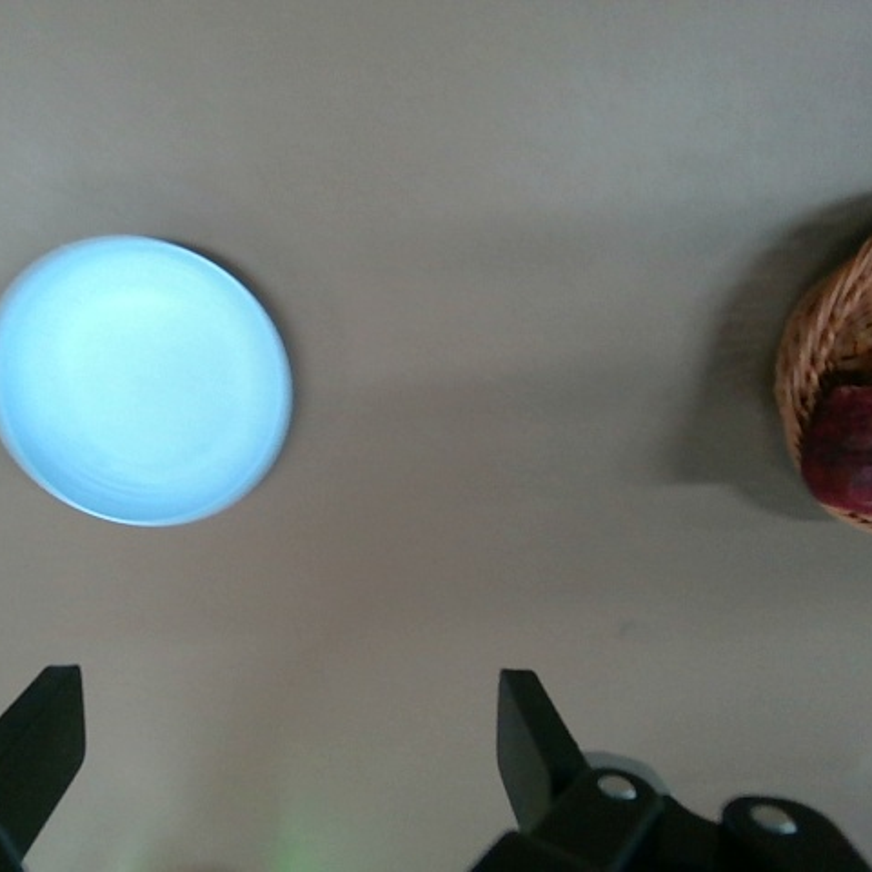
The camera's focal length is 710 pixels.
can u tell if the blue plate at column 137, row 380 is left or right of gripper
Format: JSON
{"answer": "left"}
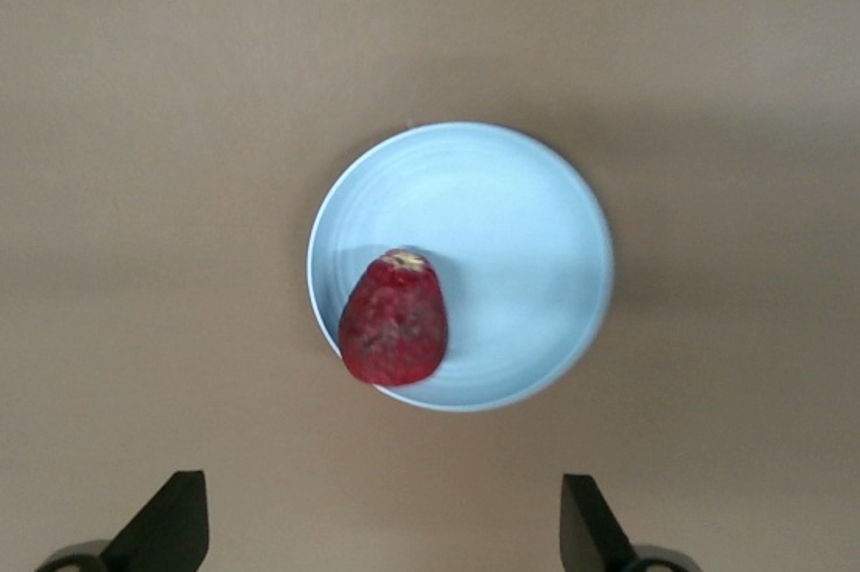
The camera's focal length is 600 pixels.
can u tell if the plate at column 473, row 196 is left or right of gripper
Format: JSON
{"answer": "right"}
